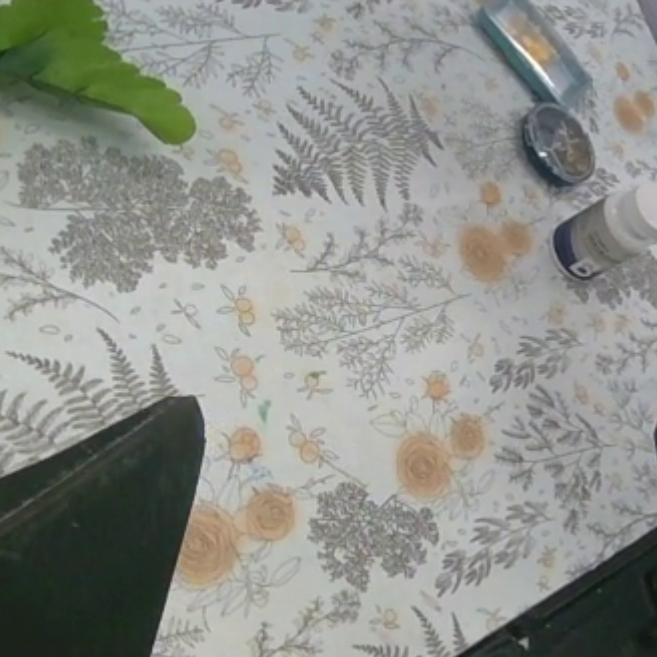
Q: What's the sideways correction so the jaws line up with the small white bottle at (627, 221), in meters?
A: Right 0.135 meters.
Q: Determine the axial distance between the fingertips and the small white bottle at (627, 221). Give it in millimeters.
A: 332 millimeters.
